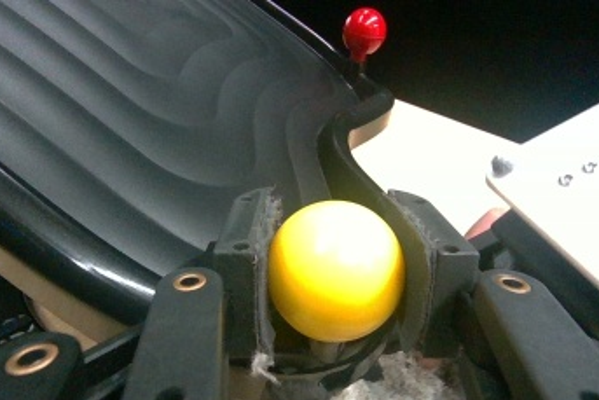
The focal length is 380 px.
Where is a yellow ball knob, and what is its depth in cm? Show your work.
Location: (336, 268)
Edge pixels: (337, 201), (337, 341)
Size in the image = 341 - 201 = 140 px
Real size ≈ 3.3 cm
Depth = focal length × real size / size in the image = 380 × 3.3 / 140 = 9.0 cm
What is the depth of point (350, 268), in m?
0.083
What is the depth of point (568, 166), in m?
0.101
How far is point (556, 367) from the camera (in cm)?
5.2
